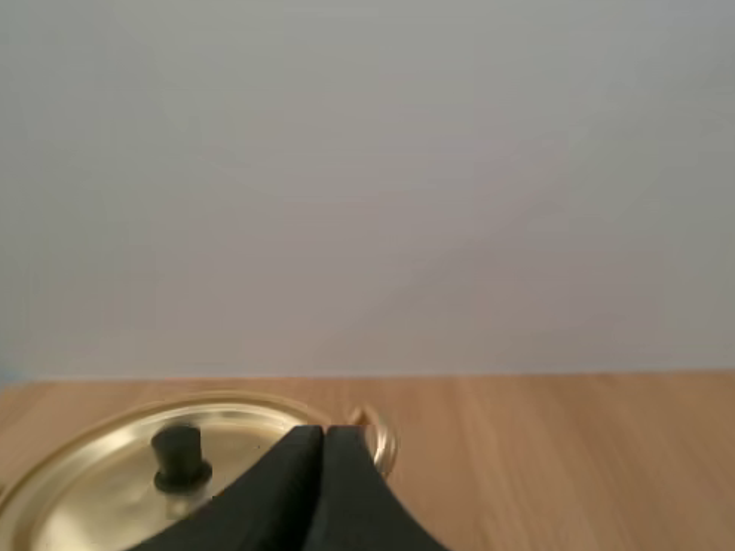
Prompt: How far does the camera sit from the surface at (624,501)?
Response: 34.7 centimeters

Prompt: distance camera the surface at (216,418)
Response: 32.9 centimeters

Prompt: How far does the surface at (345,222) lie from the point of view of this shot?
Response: 46.7 centimeters

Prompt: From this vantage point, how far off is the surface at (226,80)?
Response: 43.0 centimeters

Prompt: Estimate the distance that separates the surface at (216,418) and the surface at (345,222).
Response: 19.8 centimeters

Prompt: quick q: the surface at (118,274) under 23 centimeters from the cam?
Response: no

